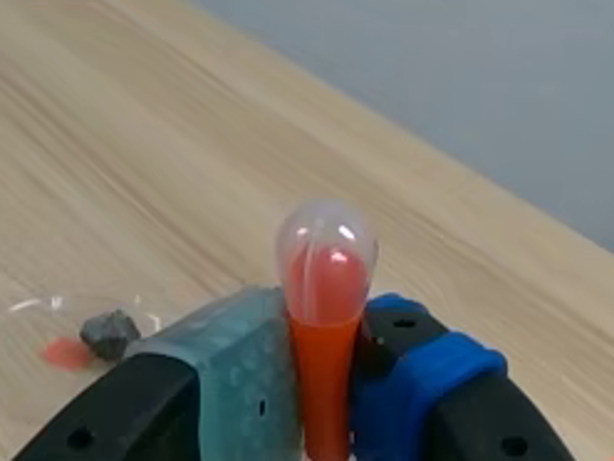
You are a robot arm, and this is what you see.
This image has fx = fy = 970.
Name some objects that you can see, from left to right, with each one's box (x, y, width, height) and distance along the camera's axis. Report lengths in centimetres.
1. small red piece: [40, 337, 54, 35]; 43.6 cm
2. dark gray stone: [79, 310, 65, 52]; 42.3 cm

